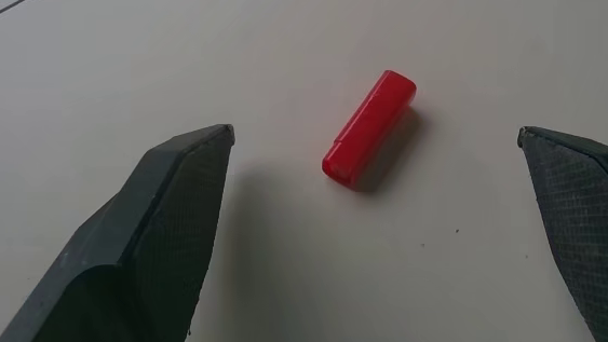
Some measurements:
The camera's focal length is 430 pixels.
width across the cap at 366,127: 1 cm
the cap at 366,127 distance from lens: 11 cm
